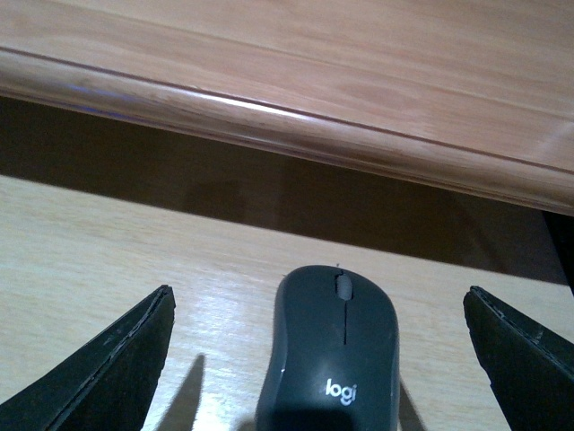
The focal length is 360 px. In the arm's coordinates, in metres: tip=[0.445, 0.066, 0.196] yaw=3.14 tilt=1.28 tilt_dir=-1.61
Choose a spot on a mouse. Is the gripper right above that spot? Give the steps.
Mouse: at (326, 358)
Spot straight below the gripper: (294, 352)
Gap right in the image ≈ 0.011 m
Gap up in the image ≈ -0.002 m
Image right, in the arm's axes = (cos(yaw), sin(yaw)) = (cos(3.14), sin(3.14)) = (-1.000, 0.002)
Image up, in the arm's axes = (-sin(yaw), cos(yaw)) = (-0.002, -1.000)
Move = gap right * image right + gap up * image up = 0.011 * (-1.000, 0.002) + (-0.002) * (-0.002, -1.000) = (-0.011, 0.002) m
Goal = tip + move = (0.445, 0.066) + (-0.011, 0.002) = (0.434, 0.068) m
Distance to move = sqrt((-0.011)^2 + 0.002^2) = 0.011 m
Lined up (within 0.02 m)? 0.011 < 0.02, so yes
